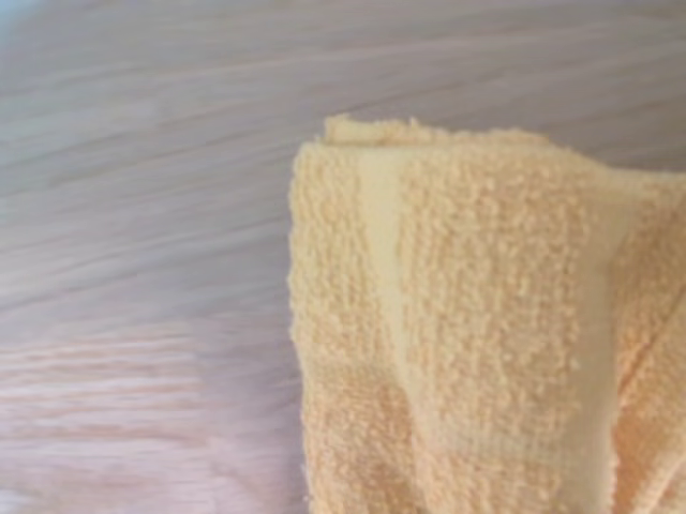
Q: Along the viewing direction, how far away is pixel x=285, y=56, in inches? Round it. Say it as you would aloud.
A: six inches
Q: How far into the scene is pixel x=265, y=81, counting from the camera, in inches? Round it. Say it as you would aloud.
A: six inches
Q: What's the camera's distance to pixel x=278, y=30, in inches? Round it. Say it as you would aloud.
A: six inches
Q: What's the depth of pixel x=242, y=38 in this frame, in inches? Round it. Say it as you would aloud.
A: six inches
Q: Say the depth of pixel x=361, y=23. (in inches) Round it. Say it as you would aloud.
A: six inches
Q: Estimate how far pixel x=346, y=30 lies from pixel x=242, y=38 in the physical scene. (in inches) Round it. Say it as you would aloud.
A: one inch
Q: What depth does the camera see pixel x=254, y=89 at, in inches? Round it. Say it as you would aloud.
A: six inches
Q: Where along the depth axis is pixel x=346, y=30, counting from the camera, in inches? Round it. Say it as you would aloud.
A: six inches
